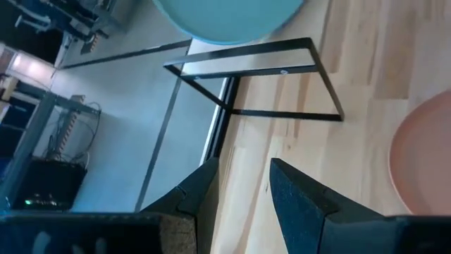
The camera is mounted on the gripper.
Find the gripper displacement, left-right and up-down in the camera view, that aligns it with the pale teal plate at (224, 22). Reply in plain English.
Roughly 0.5 in to the left and 3.1 in up.
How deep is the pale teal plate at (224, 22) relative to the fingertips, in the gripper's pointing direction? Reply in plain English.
Approximately 6.7 in.
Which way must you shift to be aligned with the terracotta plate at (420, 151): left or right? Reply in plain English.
For the terracotta plate at (420, 151), it's right.
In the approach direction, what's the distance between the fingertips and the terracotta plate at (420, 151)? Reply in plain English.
5.9 in ahead.
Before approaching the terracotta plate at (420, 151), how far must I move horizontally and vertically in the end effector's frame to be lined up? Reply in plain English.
The sideways and vertical offset from the gripper's axis to the terracotta plate at (420, 151) is 8.7 in to the right and 2.4 in down.
